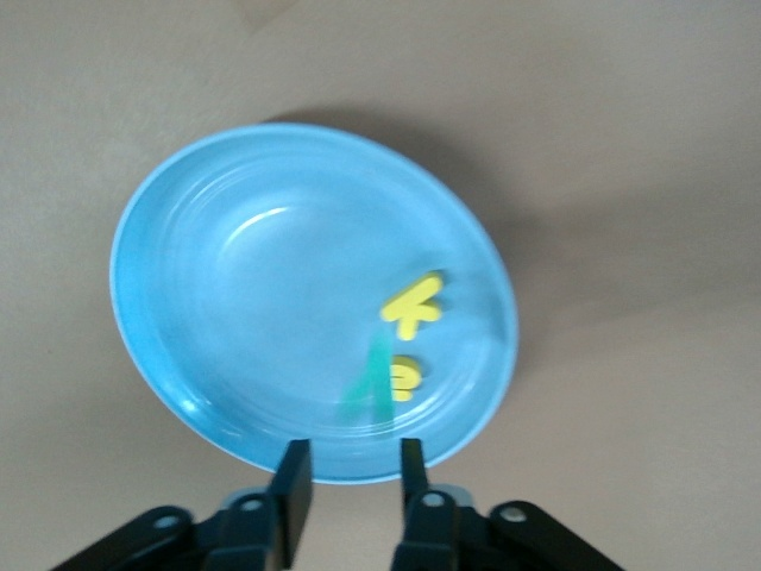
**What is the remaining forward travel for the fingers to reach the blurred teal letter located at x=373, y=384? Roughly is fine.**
9 cm.

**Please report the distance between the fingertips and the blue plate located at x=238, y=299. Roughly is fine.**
11 cm.

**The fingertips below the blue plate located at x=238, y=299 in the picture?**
Yes.

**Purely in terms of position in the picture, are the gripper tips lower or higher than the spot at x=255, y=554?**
Higher.

